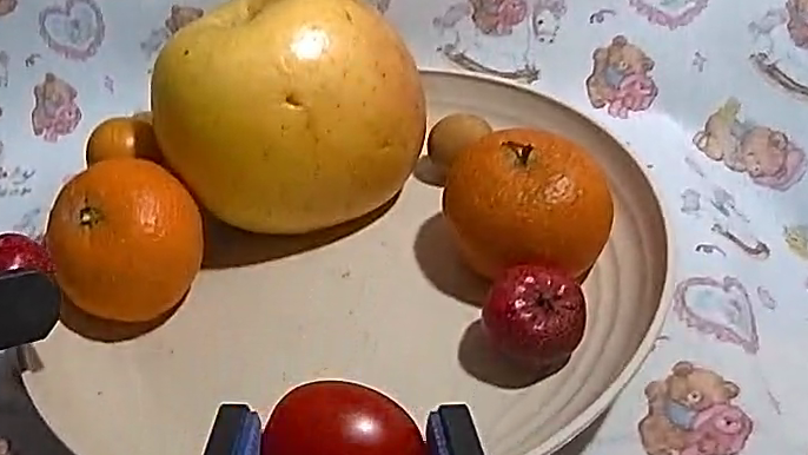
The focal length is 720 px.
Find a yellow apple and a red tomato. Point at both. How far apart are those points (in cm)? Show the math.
Yellow apple: pixel (286, 100), depth: about 20.1 cm
Red tomato: pixel (345, 446), depth: about 11.4 cm
Gap across the image: about 7.4 cm
Depth gap = 20.1 - 11.4 = 8.7 cm
Straight-line distance = sqrt(gap across the image^2 + depth gap^2) = sqrt(7.4^2 + 8.7^2) = 11.4 cm
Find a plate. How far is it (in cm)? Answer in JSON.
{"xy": [378, 302], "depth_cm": 21.4}
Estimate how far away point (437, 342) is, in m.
0.20
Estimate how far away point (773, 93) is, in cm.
24.9
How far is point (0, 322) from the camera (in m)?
0.16
